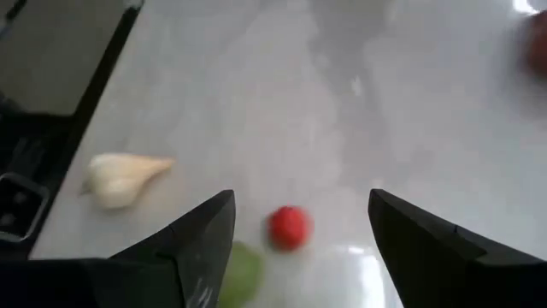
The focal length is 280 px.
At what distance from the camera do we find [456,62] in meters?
0.329

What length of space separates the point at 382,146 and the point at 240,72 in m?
0.182

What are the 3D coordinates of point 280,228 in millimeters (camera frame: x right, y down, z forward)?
(3, 54, 208)

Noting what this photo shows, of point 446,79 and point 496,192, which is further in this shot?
point 446,79

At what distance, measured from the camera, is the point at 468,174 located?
0.253 metres

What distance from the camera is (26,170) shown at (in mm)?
254

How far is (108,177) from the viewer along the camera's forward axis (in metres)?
0.213

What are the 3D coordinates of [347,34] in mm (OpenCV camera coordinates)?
(93, -158, 361)

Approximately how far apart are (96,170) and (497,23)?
49.3cm

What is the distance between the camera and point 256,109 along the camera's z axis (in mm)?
299

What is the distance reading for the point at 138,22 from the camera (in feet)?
1.274

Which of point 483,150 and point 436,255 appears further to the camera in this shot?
point 483,150

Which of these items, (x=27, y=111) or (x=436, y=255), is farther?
(x=27, y=111)

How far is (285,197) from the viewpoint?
245 mm

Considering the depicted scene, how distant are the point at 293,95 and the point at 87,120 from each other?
0.735 feet

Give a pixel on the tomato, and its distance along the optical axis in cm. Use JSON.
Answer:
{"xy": [290, 226], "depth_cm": 20.3}

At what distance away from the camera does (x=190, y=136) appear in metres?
0.282

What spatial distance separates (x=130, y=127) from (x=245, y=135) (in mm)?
123
